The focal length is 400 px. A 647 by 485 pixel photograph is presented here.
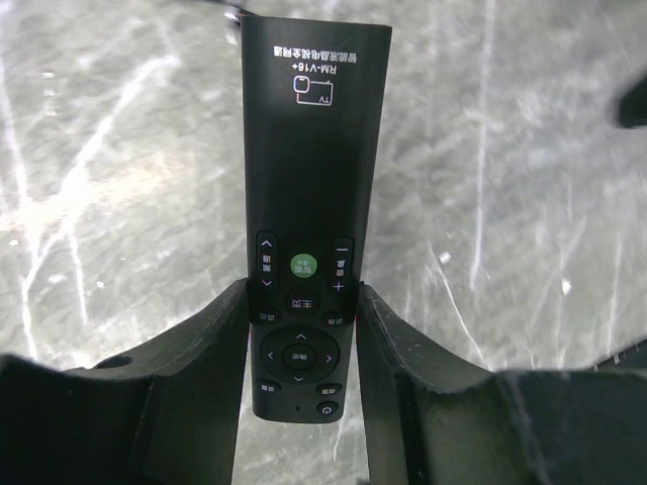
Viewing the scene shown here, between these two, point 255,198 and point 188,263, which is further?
point 188,263

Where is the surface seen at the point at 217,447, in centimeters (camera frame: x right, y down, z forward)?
(-2.7, 5.2, 10.1)

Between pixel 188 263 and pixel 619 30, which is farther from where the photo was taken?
pixel 619 30

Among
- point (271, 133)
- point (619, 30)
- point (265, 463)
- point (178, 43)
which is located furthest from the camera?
point (619, 30)

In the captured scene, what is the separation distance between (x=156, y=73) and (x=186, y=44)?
0.024 m

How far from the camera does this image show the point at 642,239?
0.312m

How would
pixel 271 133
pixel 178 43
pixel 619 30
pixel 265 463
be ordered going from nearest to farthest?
pixel 271 133 < pixel 178 43 < pixel 265 463 < pixel 619 30

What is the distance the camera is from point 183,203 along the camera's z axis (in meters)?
0.236

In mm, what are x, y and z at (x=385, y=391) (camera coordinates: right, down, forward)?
(14, 32, 85)

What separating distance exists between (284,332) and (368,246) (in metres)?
0.132

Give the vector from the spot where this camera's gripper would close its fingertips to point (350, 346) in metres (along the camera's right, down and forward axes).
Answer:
(0.017, 0.021, 0.002)

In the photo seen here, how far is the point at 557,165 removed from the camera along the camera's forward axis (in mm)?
287

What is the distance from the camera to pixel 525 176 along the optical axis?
28.3 centimetres

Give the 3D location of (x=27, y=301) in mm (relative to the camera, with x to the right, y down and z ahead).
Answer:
(-168, 32, 223)

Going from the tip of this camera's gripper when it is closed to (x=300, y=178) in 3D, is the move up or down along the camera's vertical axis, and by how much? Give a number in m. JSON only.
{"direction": "up", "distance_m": 0.038}

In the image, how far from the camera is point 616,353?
1.045 ft

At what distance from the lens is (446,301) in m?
0.280

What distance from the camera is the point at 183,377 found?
7.5cm

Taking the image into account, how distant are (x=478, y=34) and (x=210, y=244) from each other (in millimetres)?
224

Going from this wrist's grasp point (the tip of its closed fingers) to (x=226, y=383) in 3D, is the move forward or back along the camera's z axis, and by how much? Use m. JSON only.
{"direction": "back", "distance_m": 0.041}

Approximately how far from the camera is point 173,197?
0.234m

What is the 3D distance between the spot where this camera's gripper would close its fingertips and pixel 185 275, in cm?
11.9

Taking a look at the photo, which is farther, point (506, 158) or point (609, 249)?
point (609, 249)

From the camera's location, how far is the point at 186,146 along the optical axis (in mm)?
232

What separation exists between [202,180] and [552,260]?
10.11 inches

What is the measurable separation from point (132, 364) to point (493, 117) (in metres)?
0.275

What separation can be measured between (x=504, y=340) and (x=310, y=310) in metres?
0.215
